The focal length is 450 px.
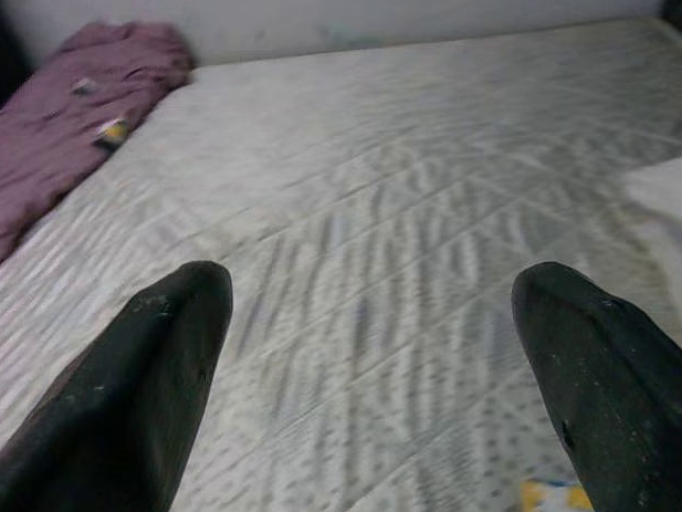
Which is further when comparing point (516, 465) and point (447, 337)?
point (447, 337)

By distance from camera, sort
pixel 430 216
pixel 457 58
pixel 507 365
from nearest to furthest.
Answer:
pixel 507 365
pixel 430 216
pixel 457 58

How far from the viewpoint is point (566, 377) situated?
81mm

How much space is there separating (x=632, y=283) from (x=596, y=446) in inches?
20.87

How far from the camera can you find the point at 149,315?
0.071 metres

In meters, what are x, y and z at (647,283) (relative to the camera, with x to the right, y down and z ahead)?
(0.351, 0.032, 0.510)

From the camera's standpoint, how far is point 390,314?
0.528m

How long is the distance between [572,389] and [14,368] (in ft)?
2.218

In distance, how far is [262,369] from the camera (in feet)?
1.637

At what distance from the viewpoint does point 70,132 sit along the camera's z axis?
40.96 inches

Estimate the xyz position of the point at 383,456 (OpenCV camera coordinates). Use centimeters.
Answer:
(3.8, 18.3, 40.9)

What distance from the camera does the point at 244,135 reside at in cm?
94.1

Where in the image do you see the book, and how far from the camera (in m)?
[552, 497], 0.365 m

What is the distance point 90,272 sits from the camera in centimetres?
68.7

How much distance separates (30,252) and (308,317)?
1.762 ft

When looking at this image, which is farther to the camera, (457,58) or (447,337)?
(457,58)

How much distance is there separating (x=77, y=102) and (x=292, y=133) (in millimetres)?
618

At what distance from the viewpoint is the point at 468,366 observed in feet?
1.520
